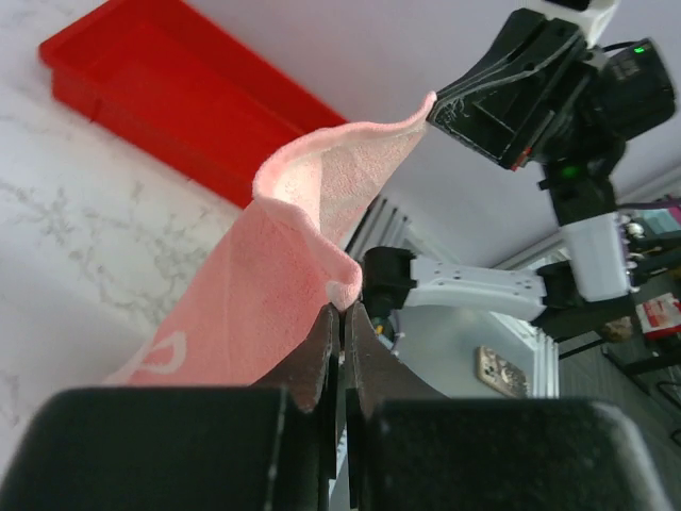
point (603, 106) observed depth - 33.6 cm.
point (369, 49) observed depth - 72.4 cm.
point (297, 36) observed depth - 74.7 cm.
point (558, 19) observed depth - 28.2 cm.
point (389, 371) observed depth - 8.6 cm.
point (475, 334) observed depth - 86.1 cm.
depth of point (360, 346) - 10.0 cm.
